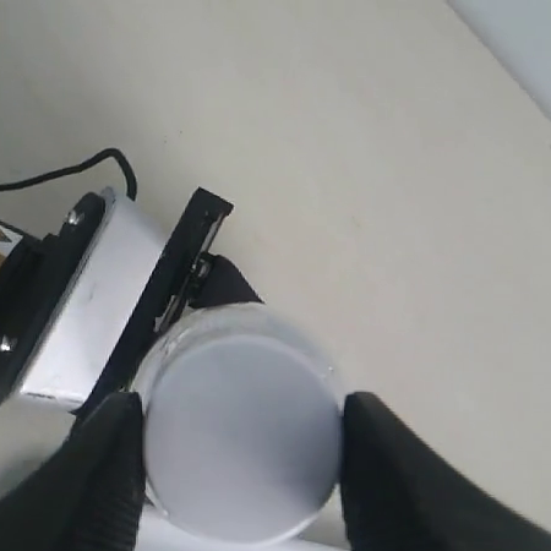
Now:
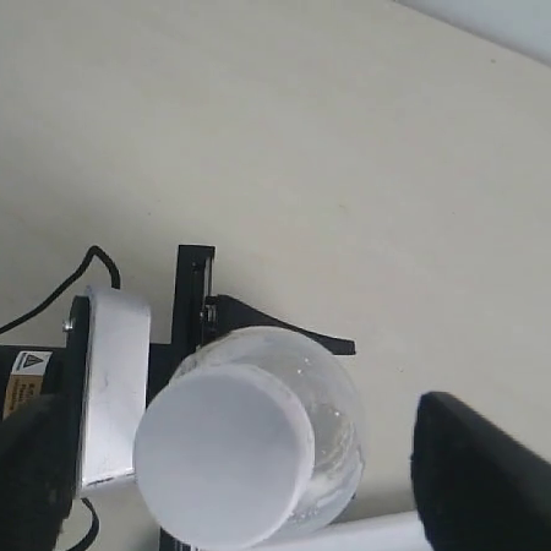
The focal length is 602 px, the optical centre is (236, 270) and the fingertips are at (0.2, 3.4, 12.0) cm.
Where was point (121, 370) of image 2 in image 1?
[112, 289]
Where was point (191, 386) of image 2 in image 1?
[237, 355]
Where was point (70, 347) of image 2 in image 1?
[60, 242]
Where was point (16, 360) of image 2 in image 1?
out of view
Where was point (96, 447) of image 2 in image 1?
[52, 360]
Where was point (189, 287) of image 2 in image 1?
[191, 234]
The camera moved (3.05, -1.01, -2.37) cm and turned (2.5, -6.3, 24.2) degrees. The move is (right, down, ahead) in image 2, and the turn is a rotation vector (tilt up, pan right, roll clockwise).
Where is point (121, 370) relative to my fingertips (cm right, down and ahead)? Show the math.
Match in image 1: (112, 289)
Lens distortion: small
Without the rotation = (112, 289) rotated by (-2.5, 6.3, -24.2) degrees = (201, 349)
Disparity in x = 201 − 121 = 80 px
Pixels from centre = 201 − 236 = -35 px
Depth = (focal length × move right − pixels from centre × move ahead) ÷ disparity = (602 × 3.05 − (-35) × (-2.37)) ÷ 80 = (1836.1 − 82.95) ÷ 80 = 1753.15 ÷ 80 = 21.9 cm
Right of the camera = (x − centre x) × depth ÷ focal length = (121 − 236) × 21.9 ÷ 602 = -4.2 cm
Down from the camera = (y − centre y) × depth ÷ focal length = (370 − 270) × 21.9 ÷ 602 = 3.6 cm
From the fingertips = (right, down, depth) − fingertips = (-4.2, 3.6, 21.9) − (0.2, 3.4, 12.0) = (-4.4, 0.2, 9.9) cm
Between the fingers? no
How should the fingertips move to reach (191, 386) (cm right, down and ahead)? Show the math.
Match in image 1: (237, 355)
Lens distortion: small
Without the rotation = (237, 355) rotated by (-2.5, 6.3, -24.2) degrees = (343, 360)
Disparity in x = 343 − 191 = 152 px
Pixels from centre = 343 − 236 = 107 px
Depth = (focal length × move right − pixels from centre × move ahead) ÷ disparity = (602 × 3.05 − 107 × (-2.37)) ÷ 152 = (1836.1 − (-253.59)) ÷ 152 = 2089.69 ÷ 152 = 13.7 cm
Right of the camera = (x − centre x) × depth ÷ focal length = (191 − 236) × 13.7 ÷ 602 = -1.0 cm
Down from the camera = (y − centre y) × depth ÷ focal length = (386 − 270) × 13.7 ÷ 602 = 2.6 cm
From the fingertips = (right, down, depth) − fingertips = (-1.0, 2.6, 13.7) − (0.2, 3.4, 12.0) = (-1.2, -0.8, 1.7) cm
Between the fingers? no
